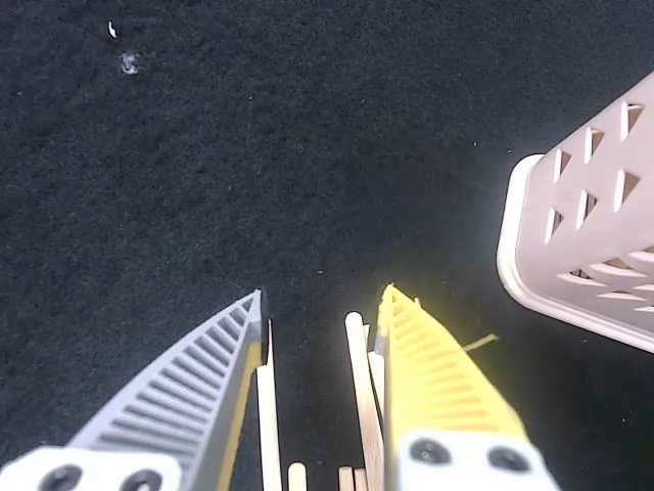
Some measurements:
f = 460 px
The surface at (54, 203) is at a depth of 163 millimetres.
The scene depth at the surface at (204, 273) is 167 millimetres.
From where the picture was taken, the surface at (53, 292) is about 155 millimetres away.
Along the depth axis, the surface at (16, 28) lies beyond the surface at (15, 318) by 28 millimetres.
The picture puts the surface at (69, 228) at a depth of 162 millimetres.
Measured in 3D, the distance from the surface at (15, 318) to the surface at (208, 297) is 61 millimetres.
